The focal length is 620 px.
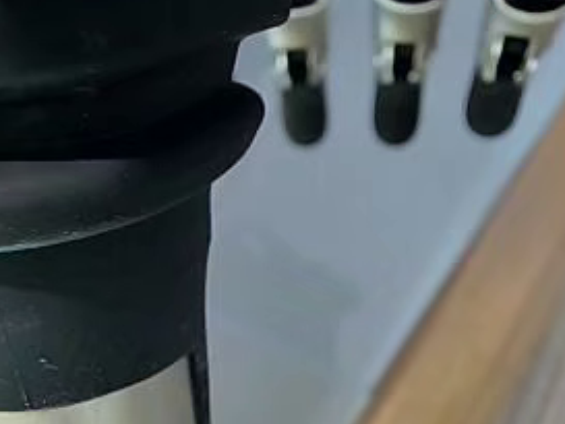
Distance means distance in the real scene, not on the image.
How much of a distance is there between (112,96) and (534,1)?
0.11 metres

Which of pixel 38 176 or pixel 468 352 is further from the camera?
pixel 468 352

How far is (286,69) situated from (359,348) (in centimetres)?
30.3

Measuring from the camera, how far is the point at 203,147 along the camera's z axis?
0.06 metres

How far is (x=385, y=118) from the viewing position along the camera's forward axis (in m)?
0.18

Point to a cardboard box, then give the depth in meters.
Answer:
[506,334], 0.544 meters

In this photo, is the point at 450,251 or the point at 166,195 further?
the point at 450,251

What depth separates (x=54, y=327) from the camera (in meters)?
0.06

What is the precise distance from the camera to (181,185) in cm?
6.1

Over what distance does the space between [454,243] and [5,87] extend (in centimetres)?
42.1

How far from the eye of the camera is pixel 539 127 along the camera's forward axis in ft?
1.50

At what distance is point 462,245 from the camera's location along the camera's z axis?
45.4 cm

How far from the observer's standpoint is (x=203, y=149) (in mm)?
63

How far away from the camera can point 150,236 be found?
64mm

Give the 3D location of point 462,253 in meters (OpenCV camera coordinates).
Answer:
(0.133, 0.031, 0.458)

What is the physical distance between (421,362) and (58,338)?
17.39 inches

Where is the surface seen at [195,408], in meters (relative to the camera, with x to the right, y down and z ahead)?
(-0.011, 0.025, 0.078)
